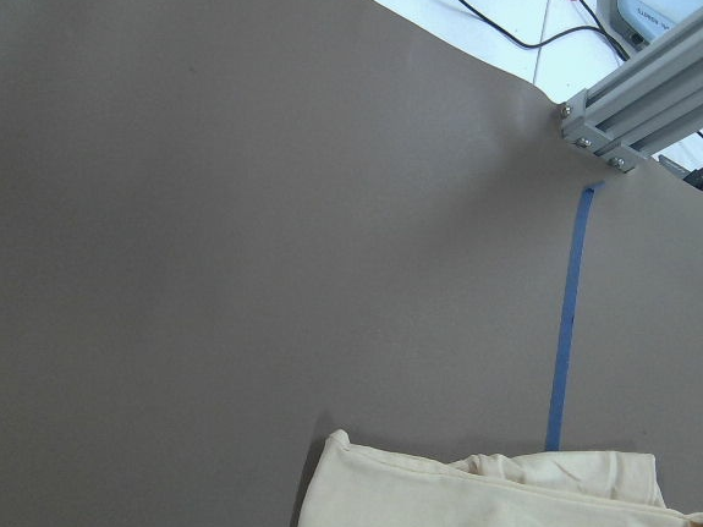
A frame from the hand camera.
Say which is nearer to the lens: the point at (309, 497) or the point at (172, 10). The point at (309, 497)
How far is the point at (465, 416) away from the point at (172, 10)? 29.0 cm
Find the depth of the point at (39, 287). 26.3 cm
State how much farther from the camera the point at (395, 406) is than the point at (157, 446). 5.1 cm
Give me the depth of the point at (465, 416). 32.9 cm
